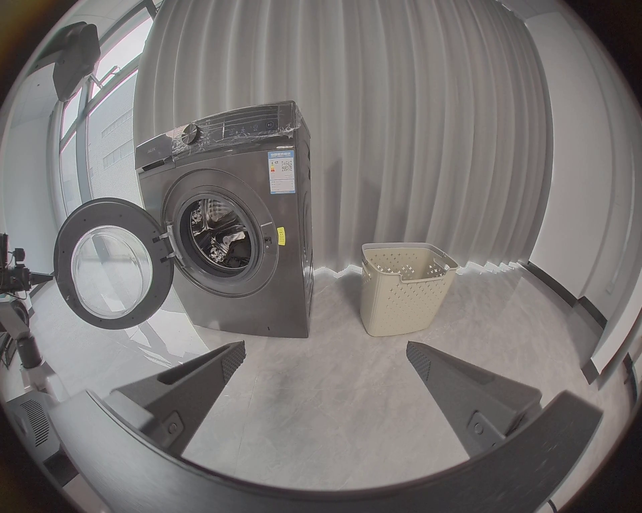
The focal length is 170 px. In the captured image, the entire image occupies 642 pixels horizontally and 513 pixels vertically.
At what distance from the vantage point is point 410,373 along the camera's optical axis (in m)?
0.538

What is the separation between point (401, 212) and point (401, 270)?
387mm

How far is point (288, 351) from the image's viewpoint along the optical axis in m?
0.655

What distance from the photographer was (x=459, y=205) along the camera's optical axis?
3.042ft

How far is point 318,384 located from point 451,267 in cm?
69.3

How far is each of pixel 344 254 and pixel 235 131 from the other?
3.106 feet

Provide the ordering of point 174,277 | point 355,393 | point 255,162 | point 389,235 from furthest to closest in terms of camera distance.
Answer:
point 389,235, point 174,277, point 355,393, point 255,162

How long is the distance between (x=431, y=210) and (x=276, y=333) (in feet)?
3.684

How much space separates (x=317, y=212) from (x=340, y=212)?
143mm

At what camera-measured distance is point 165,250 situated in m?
0.474

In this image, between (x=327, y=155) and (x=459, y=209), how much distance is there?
0.916m

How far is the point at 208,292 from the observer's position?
0.600 metres

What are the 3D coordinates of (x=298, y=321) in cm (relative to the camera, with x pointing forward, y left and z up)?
(64.6, 9.1, -25.4)

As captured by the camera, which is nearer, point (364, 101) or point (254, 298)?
point (254, 298)

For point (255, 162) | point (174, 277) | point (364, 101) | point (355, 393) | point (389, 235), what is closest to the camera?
point (255, 162)

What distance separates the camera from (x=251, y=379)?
1.749ft

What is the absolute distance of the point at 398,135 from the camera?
2.599 feet

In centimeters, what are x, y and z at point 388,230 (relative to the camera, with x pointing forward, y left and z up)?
(104.2, -41.5, 16.1)

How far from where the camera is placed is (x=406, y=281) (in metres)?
0.563

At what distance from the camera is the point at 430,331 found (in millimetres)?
705

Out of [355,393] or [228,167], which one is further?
[355,393]

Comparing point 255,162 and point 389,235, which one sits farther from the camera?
point 389,235

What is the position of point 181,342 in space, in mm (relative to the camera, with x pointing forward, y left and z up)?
(626, 666, -411)
